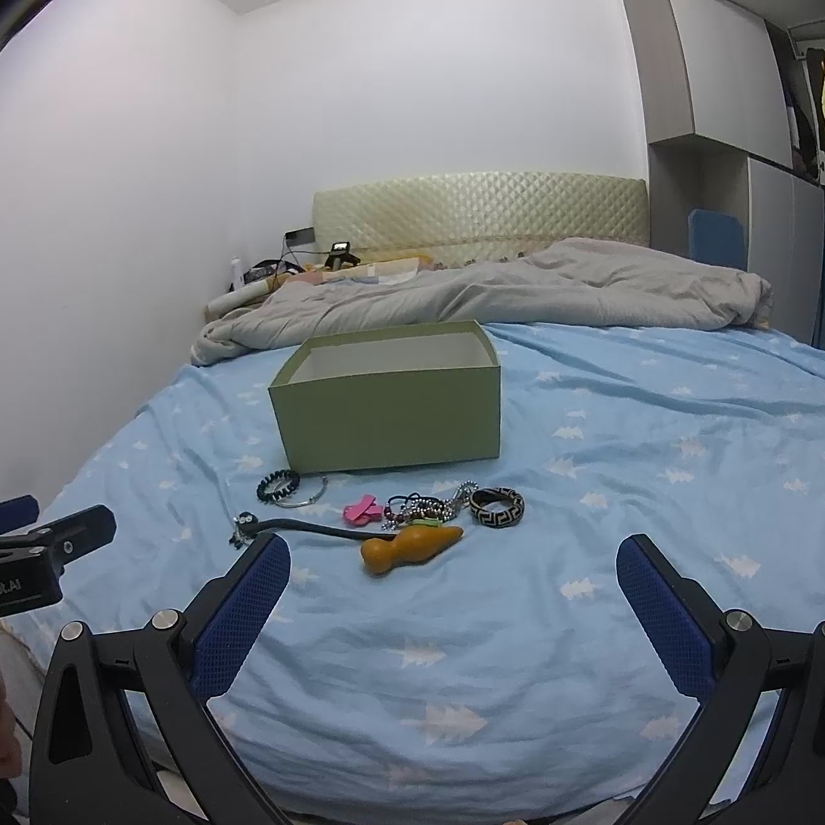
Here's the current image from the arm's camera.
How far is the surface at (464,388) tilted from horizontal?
~88°
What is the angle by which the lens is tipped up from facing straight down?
~63°
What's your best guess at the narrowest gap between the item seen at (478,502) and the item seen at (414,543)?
~2.1 cm
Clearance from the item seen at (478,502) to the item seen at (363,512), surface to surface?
~8.0 cm
